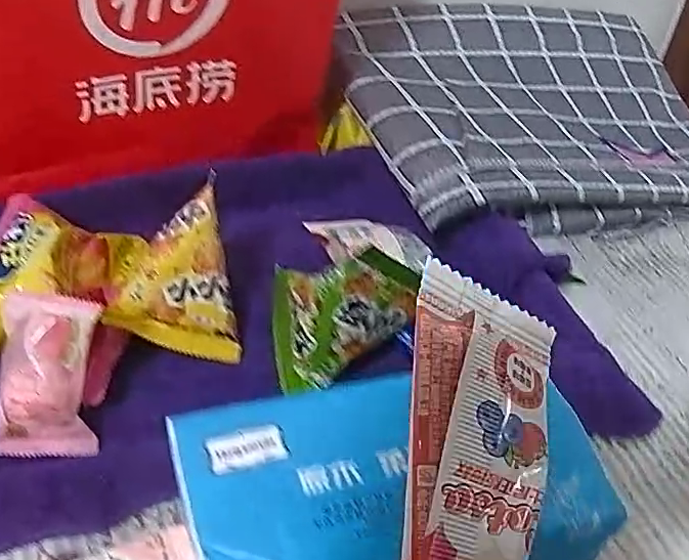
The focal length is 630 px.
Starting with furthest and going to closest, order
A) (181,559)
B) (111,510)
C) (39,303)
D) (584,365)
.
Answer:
(584,365) → (39,303) → (111,510) → (181,559)

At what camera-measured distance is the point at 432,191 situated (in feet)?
1.220

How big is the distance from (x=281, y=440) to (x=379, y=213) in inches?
8.81

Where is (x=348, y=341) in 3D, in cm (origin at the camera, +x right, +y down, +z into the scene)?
(0.2, 2.8, 28.2)

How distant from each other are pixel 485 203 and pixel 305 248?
110 mm

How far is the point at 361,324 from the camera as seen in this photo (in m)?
0.280

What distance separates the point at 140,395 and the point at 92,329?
0.154 ft

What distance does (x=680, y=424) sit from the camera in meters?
0.307

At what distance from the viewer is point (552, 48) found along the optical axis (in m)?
0.516

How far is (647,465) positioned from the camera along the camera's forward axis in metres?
0.283

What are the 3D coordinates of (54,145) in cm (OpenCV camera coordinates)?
(-17.5, -8.8, 34.8)

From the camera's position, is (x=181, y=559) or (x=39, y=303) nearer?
(x=181, y=559)

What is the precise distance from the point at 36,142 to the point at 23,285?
0.120 metres

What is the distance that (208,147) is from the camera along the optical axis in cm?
38.9

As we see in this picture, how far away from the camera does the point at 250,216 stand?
0.396 meters

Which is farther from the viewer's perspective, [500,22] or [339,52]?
[500,22]

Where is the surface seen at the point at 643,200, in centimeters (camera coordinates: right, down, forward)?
(21.7, -6.8, 43.1)

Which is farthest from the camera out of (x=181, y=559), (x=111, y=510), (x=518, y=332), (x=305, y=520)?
(x=111, y=510)

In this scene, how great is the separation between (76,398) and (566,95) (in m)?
0.439

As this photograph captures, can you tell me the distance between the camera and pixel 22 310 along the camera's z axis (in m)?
0.254

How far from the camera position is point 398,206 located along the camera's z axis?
15.90 inches

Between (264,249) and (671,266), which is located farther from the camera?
(671,266)

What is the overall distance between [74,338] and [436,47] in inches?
14.23
